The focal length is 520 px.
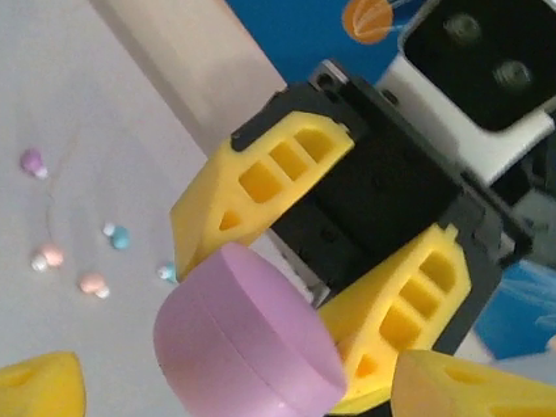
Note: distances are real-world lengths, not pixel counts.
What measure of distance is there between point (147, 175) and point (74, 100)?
0.113 metres

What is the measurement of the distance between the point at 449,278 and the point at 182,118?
0.633 meters

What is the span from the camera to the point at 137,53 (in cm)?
73.1

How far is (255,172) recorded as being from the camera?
0.142 metres

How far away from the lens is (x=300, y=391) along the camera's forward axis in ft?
0.310

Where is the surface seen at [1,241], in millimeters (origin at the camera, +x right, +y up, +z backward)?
(-212, -26, -379)

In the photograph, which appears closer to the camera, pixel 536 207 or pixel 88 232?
pixel 536 207

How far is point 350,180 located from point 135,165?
416mm

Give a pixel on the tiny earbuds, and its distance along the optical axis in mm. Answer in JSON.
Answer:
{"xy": [92, 285], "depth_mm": 419}

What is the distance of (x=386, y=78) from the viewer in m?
0.186

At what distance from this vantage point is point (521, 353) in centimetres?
75.2

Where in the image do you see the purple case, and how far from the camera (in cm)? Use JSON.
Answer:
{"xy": [243, 363], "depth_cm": 9.3}

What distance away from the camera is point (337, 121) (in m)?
0.160

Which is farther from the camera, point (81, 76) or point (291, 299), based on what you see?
point (81, 76)

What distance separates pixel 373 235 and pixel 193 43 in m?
0.604

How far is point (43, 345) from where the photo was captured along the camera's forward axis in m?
0.365

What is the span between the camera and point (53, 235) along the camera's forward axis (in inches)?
16.55

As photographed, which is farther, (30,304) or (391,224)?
(30,304)

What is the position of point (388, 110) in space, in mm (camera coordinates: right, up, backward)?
(36, 32, -173)
